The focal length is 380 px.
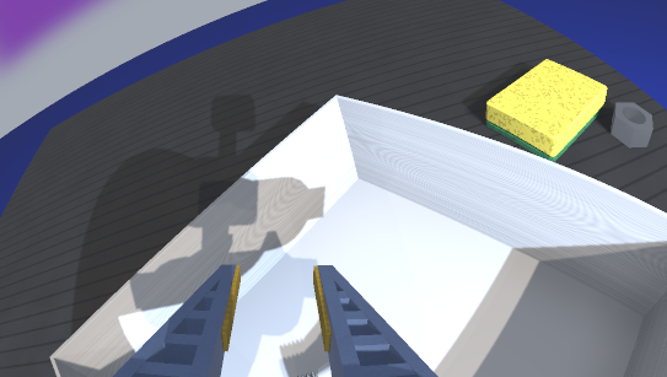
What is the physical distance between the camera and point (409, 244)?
0.252 meters

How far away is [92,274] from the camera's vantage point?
0.992 feet

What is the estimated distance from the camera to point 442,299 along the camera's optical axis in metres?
0.218

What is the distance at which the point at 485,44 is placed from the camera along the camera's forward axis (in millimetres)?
429

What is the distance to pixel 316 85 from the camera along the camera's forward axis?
1.448 feet

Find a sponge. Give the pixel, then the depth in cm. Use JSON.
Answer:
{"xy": [547, 108], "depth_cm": 28.3}

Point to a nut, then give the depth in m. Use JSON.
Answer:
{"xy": [630, 130], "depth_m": 0.258}

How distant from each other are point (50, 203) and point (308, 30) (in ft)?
1.574

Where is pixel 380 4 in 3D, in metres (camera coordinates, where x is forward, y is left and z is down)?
(0.603, -0.090, -0.318)

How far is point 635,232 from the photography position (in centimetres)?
15.1

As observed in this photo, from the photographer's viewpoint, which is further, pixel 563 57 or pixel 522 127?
pixel 563 57

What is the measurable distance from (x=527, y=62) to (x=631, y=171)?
0.187 m

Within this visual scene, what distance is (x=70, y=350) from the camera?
0.156m

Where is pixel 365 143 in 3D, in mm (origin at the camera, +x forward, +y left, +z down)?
(269, -23, -32)

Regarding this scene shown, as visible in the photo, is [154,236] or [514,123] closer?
[514,123]

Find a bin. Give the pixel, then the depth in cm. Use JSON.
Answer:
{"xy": [456, 276], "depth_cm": 22.7}

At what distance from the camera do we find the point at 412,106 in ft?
1.208

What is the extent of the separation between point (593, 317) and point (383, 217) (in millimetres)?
162

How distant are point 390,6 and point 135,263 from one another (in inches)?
21.41
